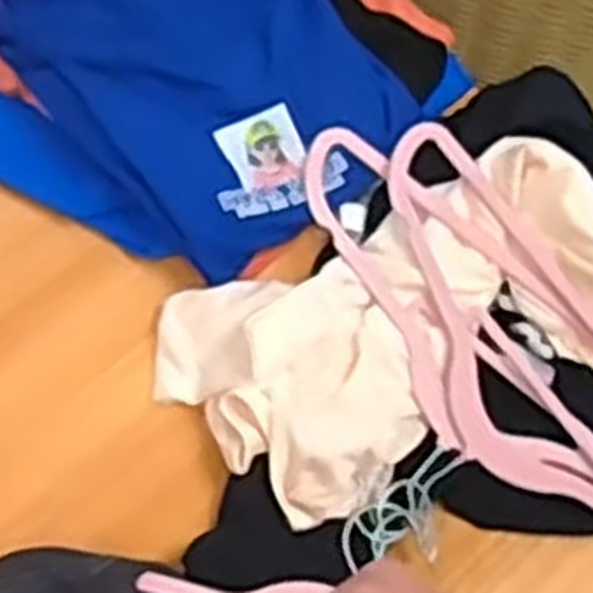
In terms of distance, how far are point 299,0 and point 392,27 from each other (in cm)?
7.5

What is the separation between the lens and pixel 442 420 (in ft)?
2.670

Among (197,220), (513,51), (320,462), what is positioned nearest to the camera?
(320,462)

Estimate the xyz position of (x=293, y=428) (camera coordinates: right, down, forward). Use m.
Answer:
(-0.002, 0.084, 0.778)

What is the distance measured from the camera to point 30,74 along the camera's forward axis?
89.2 cm

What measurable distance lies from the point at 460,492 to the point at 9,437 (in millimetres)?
303

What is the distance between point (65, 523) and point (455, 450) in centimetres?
25.9

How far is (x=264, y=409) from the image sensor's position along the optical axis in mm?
789

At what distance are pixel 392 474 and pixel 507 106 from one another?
1.053 feet

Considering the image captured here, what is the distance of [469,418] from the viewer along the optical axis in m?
0.814

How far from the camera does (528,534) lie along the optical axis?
804 mm

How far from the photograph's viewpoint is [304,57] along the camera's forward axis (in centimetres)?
89.4

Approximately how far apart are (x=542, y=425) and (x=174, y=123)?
0.330 metres

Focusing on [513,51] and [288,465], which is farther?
[513,51]

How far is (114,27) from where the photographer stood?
0.881 metres

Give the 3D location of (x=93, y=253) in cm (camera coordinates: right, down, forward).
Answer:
(-14.5, -3.1, 88.4)

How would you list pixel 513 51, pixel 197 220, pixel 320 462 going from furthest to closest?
pixel 513 51 → pixel 197 220 → pixel 320 462

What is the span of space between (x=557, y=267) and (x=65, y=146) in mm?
360

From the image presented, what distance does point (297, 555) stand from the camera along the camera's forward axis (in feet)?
2.514

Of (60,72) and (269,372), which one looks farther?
(60,72)

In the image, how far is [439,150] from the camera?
86.8 cm

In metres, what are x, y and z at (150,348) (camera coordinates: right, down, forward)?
(-0.101, 0.036, 0.850)

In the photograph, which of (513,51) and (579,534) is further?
(513,51)
